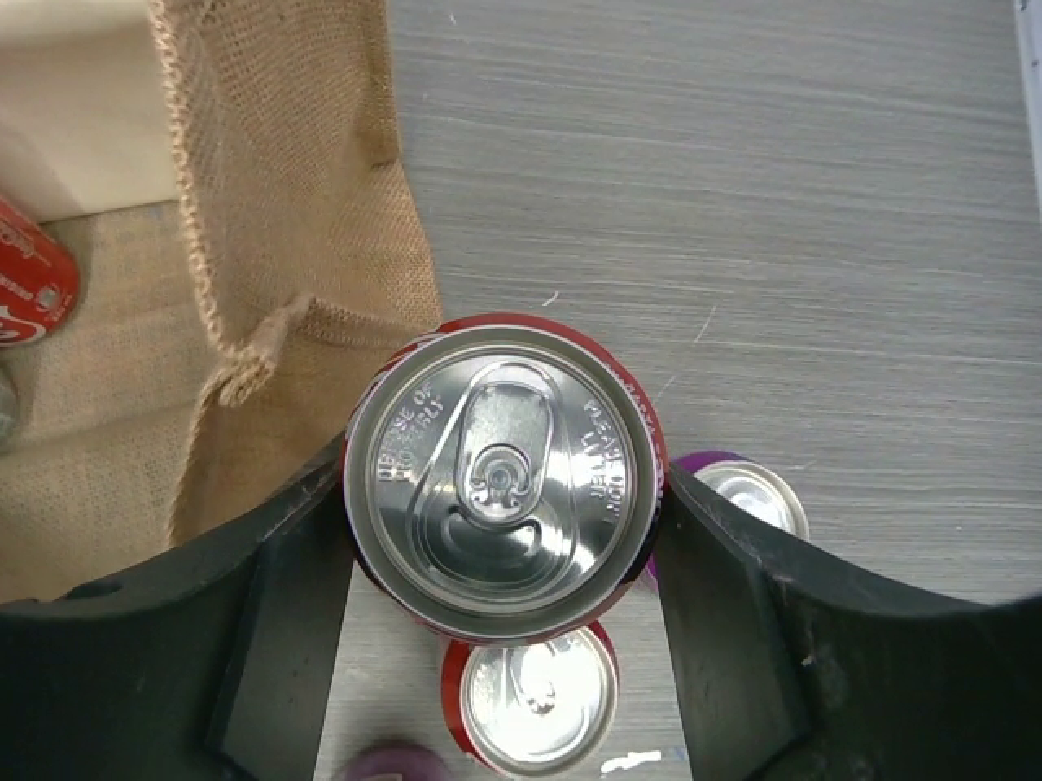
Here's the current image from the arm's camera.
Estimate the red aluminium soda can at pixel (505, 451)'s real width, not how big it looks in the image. 6.0 centimeters wide.
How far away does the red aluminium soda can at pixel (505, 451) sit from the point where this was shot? It's 12.0 centimeters away.
